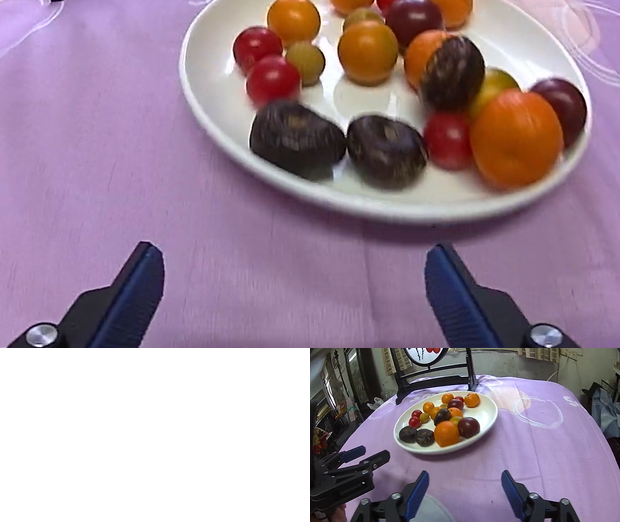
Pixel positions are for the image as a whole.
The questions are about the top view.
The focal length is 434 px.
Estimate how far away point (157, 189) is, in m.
0.218
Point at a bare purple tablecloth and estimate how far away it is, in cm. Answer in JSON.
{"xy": [17, 169], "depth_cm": 22.1}
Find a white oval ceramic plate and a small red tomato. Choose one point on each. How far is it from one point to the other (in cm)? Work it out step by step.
White oval ceramic plate: at (513, 40), depth: about 29.2 cm
Small red tomato: at (446, 138), depth: about 20.7 cm
Difference in the image plane: about 11.7 cm
Depth difference = 29.2 - 20.7 = 8.5 cm
Distance = sqrt(difference in the image plane^2 + depth difference^2) = sqrt(11.7^2 + 8.5^2) = 14.5 cm
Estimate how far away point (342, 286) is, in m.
0.182
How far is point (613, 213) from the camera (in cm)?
20.3
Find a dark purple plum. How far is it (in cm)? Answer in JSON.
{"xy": [563, 105], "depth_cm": 18.7}
